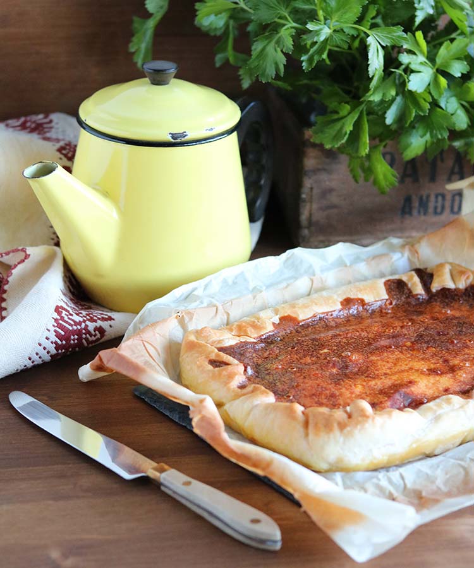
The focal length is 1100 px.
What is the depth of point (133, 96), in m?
0.820
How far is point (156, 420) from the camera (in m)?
0.762
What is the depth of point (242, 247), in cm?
88.6
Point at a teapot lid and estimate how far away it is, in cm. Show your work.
Location: (158, 110)
Edge pixels: (79, 109), (239, 112)
Apparent size = √((239 − 79)² + (112 − 109)²) = 160 px
True size ≈ 12.0 cm
Distance from the camera = focal length × true size / apparent size = 1100 × 12.0 / 160 = 82.5 cm
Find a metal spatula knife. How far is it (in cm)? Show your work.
Location: (157, 472)
Edge pixels: (9, 396), (280, 542)
Apparent size = √((280 − 9)² + (542 − 396)²) = 308 px
True size ≈ 19.4 cm
Distance from the camera = focal length × true size / apparent size = 1100 × 19.4 / 308 = 69.3 cm
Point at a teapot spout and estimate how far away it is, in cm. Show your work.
Location: (77, 216)
Edge pixels: (39, 161), (110, 265)
Apparent size = √((110 − 39)² + (265 − 161)²) = 126 px
True size ≈ 9.3 cm
Distance from the camera = focal length × true size / apparent size = 1100 × 9.3 / 126 = 81.2 cm
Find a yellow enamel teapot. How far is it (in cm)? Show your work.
Location: (156, 186)
Edge pixels: (78, 279), (232, 101)
Apparent size = √((232 − 78)² + (279 − 101)²) = 235 px
True size ≈ 17.9 cm
Distance from the camera = focal length × true size / apparent size = 1100 × 17.9 / 235 = 83.8 cm
